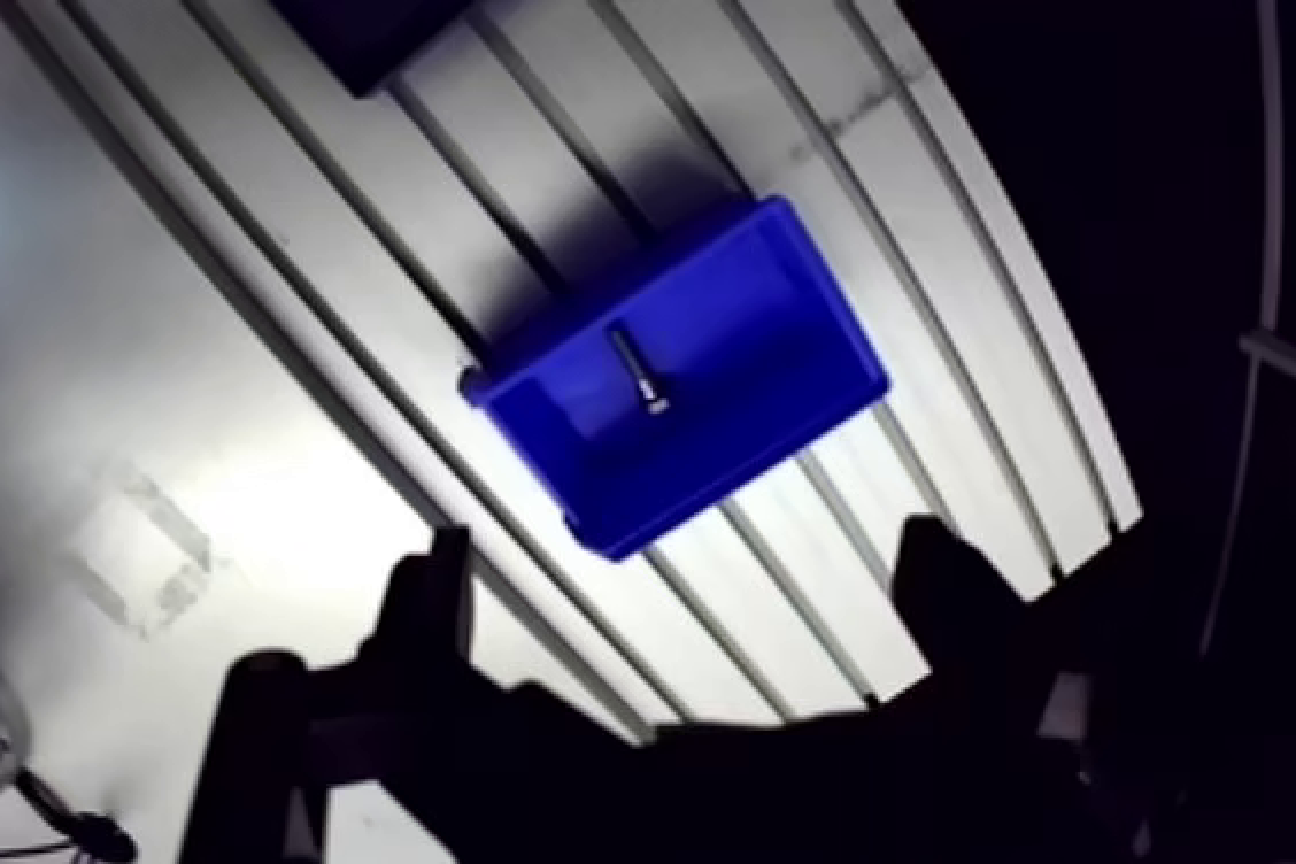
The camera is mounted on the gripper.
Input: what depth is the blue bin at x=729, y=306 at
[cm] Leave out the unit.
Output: 42.8
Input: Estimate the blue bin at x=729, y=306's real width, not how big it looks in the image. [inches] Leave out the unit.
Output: 4.4
